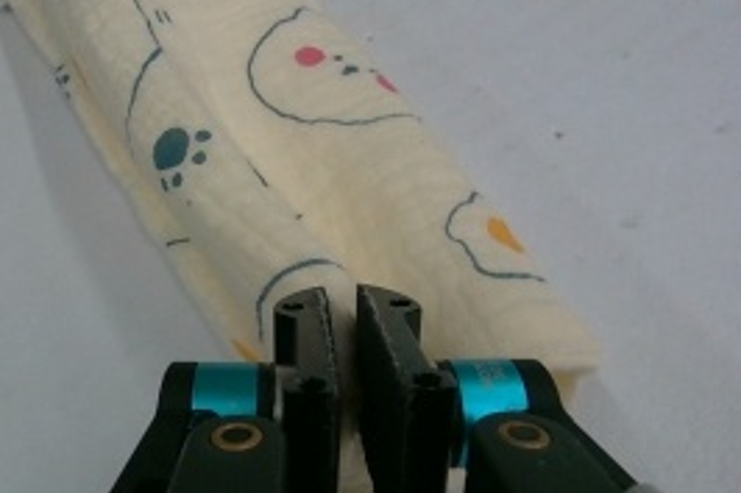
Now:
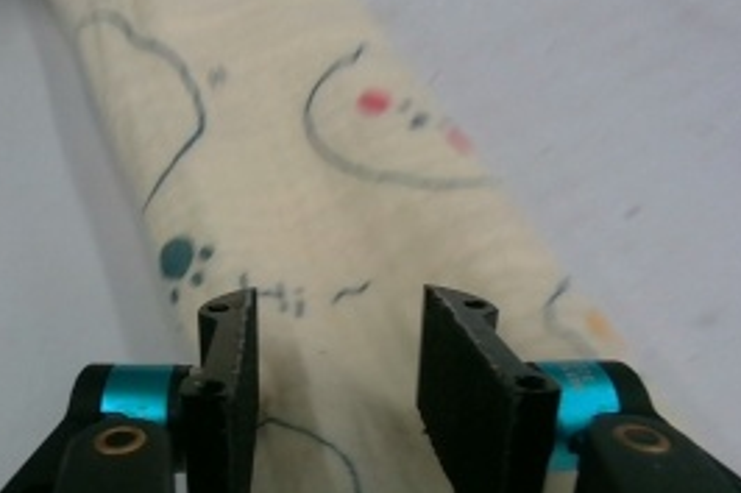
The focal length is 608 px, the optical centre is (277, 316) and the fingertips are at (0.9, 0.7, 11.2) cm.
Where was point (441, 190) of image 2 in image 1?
[367, 127]
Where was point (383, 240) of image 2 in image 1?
[315, 174]
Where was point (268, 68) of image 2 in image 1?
[215, 27]
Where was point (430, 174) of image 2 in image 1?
[357, 114]
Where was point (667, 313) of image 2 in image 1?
[591, 221]
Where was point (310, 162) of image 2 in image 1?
[252, 110]
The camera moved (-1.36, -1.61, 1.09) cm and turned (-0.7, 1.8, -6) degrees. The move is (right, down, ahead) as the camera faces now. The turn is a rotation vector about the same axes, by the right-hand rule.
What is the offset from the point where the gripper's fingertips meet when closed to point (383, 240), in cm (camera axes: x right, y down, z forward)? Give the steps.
Match in image 1: (315, 174)
Lens distortion: small
With the camera's turn undone = (315, 174) rotated by (0.7, -1.8, 6) degrees = (311, 170)
Parallax in x = 311 - 383 = -72 px
Pixels from centre = 311 - 277 = 34 px
Depth = (focal length * move right - pixels from centre * move ahead) / parallax = (608 * (-1.36) - 34 * 1.09) / (-72) = (-826.88 - 37.06) / (-72) = -863.94 / (-72) = 12.0 cm
Right of the camera = (x - centre x) * depth / focal length = (383 - 277) * 12.0 / 608 = 2.1 cm
Down from the camera = (y - centre y) * depth / focal length = (240 - 316) * 12.0 / 608 = -1.5 cm
From the fingertips = (right, down, depth) - fingertips = (2.1, -1.5, 12.0) - (0.9, 0.7, 11.2) = (1.2, -2.2, 0.8) cm
Would the fingertips close on that exact spot? no
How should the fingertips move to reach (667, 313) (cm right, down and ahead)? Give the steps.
Match in image 1: (591, 221)
Lens distortion: small
With the camera's turn undone = (591, 221) rotated by (0.7, -1.8, 6) degrees = (576, 247)
Parallax in x = 576 - 667 = -91 px
Pixels from centre = 576 - 277 = 299 px
Depth = (focal length * move right - pixels from centre * move ahead) / parallax = (608 * (-1.36) - 299 * 1.09) / (-91) = (-826.88 - 325.91) / (-91) = -1152.79 / (-91) = 12.7 cm
Right of the camera = (x - centre x) * depth / focal length = (667 - 277) * 12.7 / 608 = 8.1 cm
Down from the camera = (y - centre y) * depth / focal length = (313 - 316) * 12.7 / 608 = -0.1 cm
From the fingertips = (right, down, depth) - fingertips = (8.1, -0.1, 12.7) - (0.9, 0.7, 11.2) = (7.2, -0.8, 1.5) cm
Would the fingertips close on that exact spot? no
